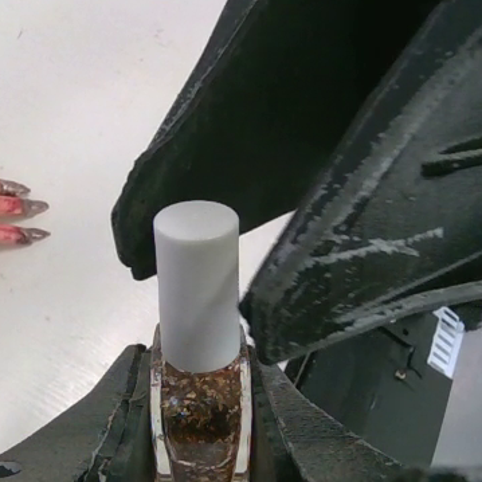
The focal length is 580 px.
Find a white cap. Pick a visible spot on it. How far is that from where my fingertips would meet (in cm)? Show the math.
Where the fingertips would meet: pixel (203, 361), depth ≈ 14.9 cm
White cap: pixel (196, 223), depth ≈ 10.4 cm
Forward = object depth - fingertip depth = 10.4 - 14.9 = -4.5 cm
Right of the fingertips ≈ -0.1 cm
Down from the fingertips ≈ -3.0 cm
Distance = √(forward² + right² + down²) = √((-4.5)² + (-0.1)² + (-3.0)²) = 5.4 cm
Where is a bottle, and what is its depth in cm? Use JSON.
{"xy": [200, 357], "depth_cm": 11.3}
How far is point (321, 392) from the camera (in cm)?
47.4
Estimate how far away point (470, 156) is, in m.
0.090
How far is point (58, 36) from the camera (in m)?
0.525
